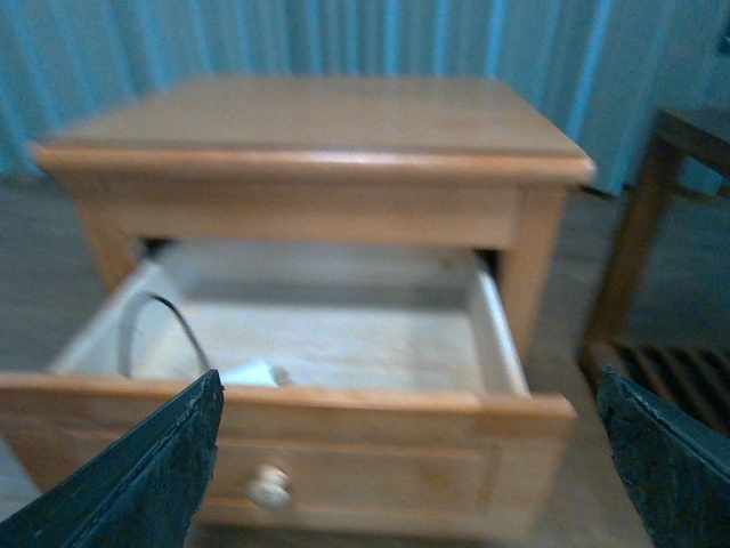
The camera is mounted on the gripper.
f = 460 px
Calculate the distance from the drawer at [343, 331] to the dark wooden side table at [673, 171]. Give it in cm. 54.8
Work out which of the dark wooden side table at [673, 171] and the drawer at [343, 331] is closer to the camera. drawer
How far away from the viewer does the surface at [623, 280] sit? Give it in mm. 768
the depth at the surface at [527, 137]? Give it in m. 0.409
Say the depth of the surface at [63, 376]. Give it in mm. 288
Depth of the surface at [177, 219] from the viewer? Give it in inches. 16.6
